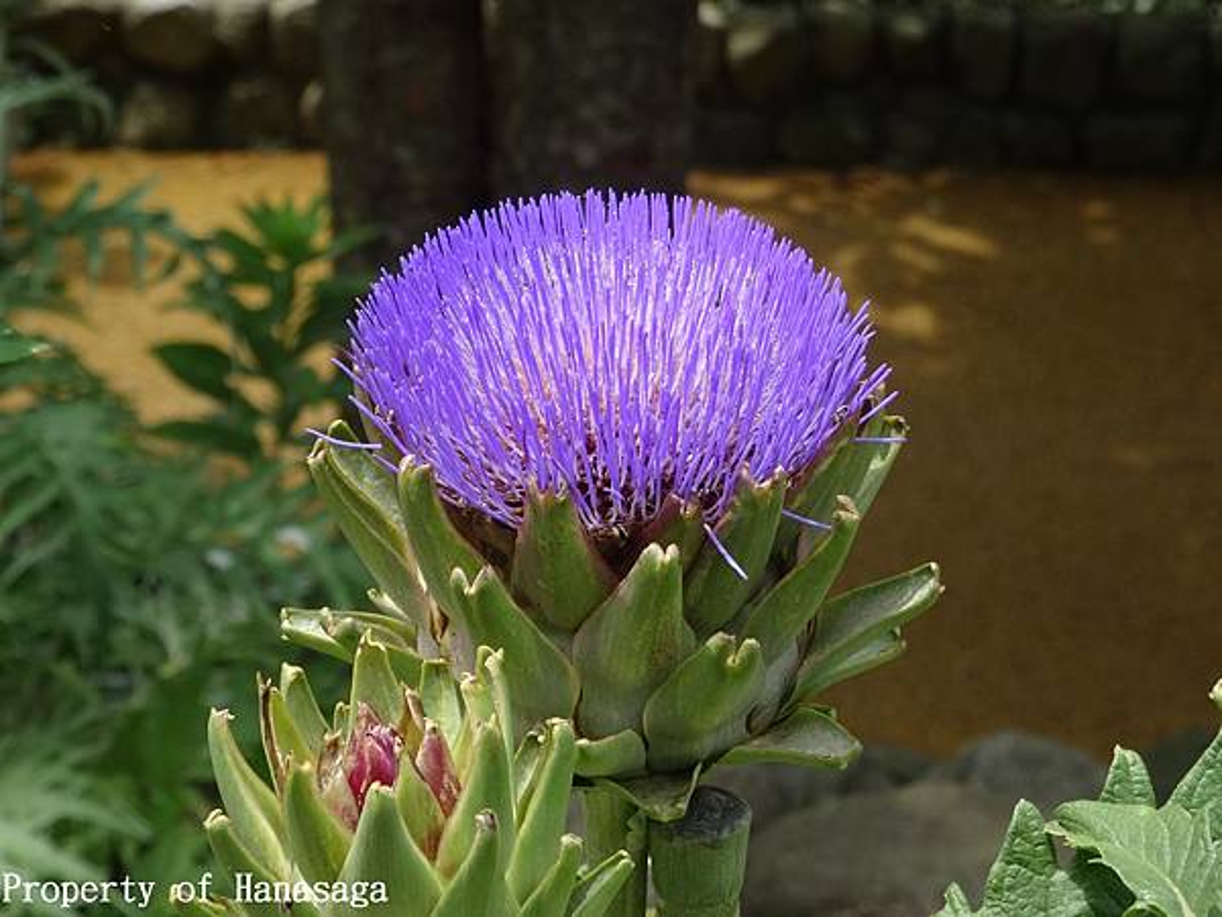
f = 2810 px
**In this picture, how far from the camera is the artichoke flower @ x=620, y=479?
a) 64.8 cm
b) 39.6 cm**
a

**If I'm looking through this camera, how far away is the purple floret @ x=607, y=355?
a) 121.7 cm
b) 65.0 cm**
b

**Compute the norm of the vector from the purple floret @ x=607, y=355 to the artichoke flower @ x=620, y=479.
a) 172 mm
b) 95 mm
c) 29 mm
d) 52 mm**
c

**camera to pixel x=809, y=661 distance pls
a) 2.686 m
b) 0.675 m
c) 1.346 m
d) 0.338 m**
b

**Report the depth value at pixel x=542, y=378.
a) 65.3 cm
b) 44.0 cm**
a

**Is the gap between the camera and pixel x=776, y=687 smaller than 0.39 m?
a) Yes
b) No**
b

